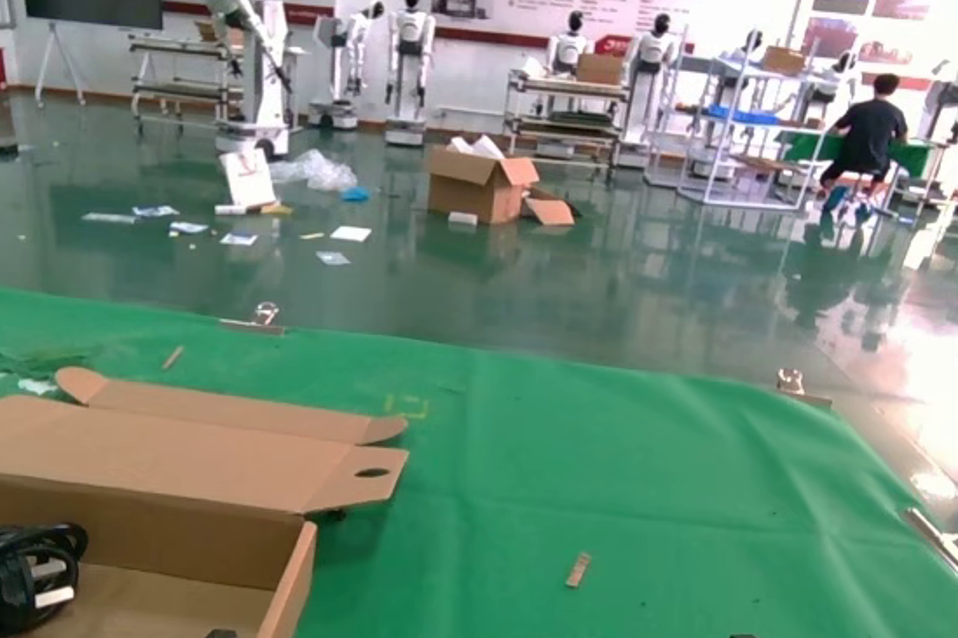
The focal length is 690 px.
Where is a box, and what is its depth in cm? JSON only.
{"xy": [482, 187], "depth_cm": 398.9}
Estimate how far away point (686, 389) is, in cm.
70.6
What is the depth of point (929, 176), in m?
4.788
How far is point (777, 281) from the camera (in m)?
3.719
